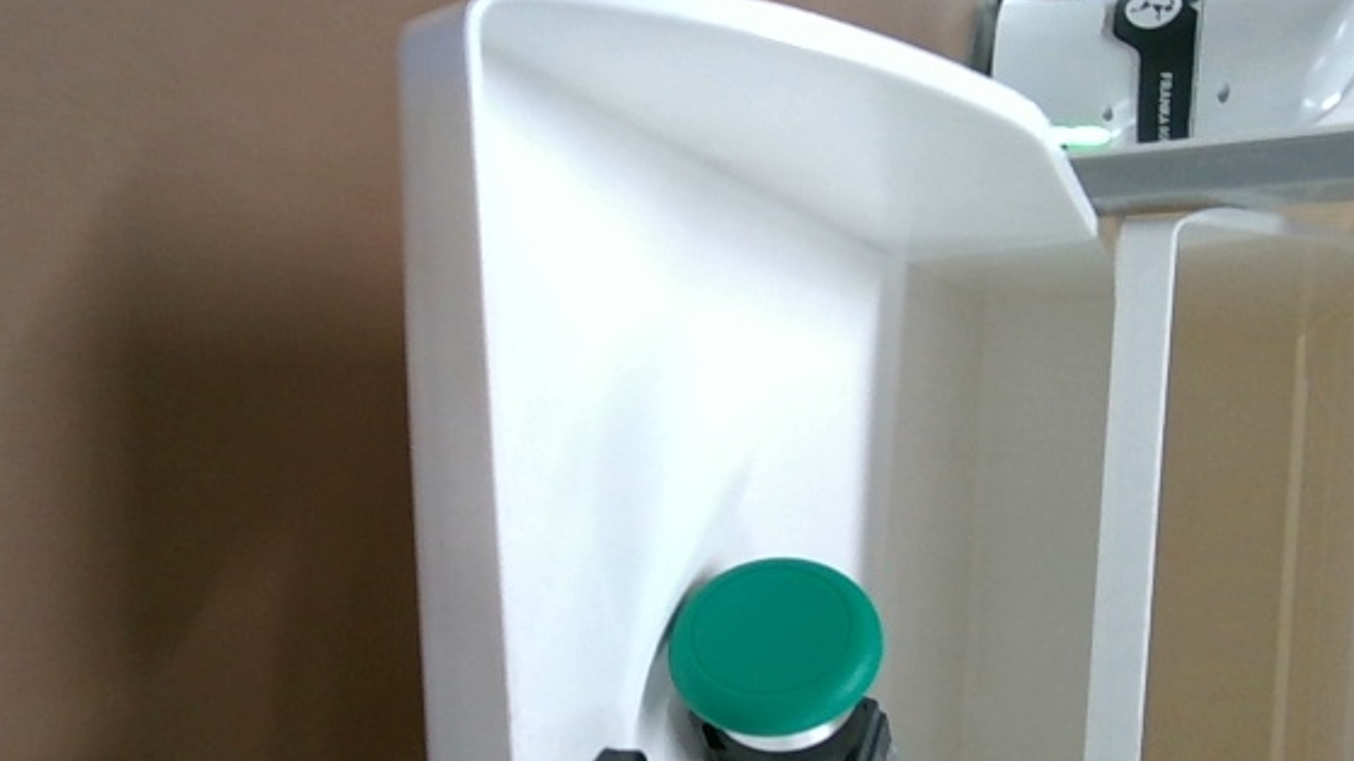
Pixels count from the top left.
I'd like the distance from the camera to the round green cap located at 781,638.
Answer:
Around 16.8 cm
I'm curious how wide the round green cap located at 781,638 is.
Answer:
Around 3.8 cm
